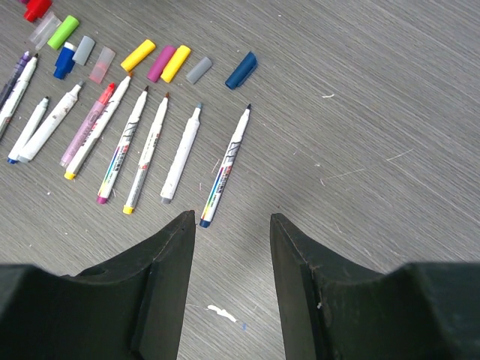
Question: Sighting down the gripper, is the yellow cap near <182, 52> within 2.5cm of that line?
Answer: No.

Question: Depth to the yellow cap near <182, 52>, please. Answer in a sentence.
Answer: I'd estimate 30.9cm.

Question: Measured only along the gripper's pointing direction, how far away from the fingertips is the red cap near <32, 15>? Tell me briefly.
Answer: 27.7cm ahead.

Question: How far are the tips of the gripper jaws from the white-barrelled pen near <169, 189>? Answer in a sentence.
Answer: I'd put it at 16.9cm.

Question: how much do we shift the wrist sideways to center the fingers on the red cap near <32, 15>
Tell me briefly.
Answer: Approximately 22.9cm to the left.

